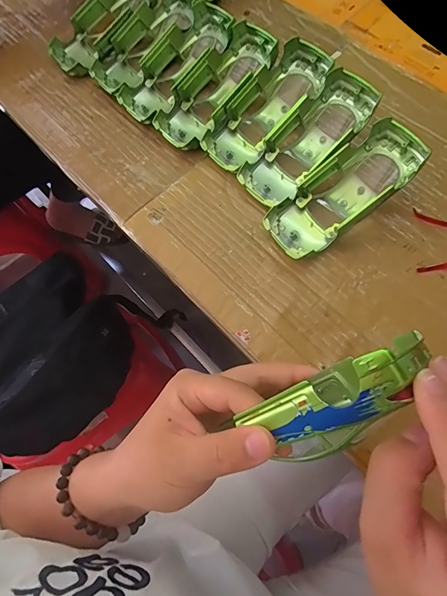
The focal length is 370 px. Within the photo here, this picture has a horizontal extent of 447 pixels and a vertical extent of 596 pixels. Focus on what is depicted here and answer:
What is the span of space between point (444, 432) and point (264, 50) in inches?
14.21

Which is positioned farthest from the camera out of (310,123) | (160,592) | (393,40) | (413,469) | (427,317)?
(393,40)

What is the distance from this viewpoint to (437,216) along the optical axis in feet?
1.022

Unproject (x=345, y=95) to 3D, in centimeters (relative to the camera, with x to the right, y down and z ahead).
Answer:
(11.0, -18.1, 32.9)

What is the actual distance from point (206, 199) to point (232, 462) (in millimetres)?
231

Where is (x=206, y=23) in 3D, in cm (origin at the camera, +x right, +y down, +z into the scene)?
(-1.7, -27.9, 37.3)

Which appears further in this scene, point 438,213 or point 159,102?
point 159,102

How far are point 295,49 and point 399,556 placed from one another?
0.378 meters

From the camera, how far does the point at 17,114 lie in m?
0.392

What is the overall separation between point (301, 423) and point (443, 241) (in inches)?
8.84

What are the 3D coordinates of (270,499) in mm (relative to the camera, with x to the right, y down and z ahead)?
(52, 225, 411)

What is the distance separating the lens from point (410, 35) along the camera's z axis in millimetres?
388

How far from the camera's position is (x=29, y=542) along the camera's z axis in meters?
0.223

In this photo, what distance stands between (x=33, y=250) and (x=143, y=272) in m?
0.364

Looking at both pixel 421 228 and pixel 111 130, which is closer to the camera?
pixel 421 228

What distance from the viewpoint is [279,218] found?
1.042 feet

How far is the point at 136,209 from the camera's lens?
1.098ft

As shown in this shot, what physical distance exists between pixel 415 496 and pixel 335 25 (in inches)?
18.00

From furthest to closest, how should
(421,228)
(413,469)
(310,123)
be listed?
(310,123) > (421,228) > (413,469)

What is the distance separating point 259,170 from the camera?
0.335m

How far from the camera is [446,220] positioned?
0.310 m

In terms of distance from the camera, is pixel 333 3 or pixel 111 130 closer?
pixel 111 130

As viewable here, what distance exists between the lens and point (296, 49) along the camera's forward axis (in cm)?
33.4
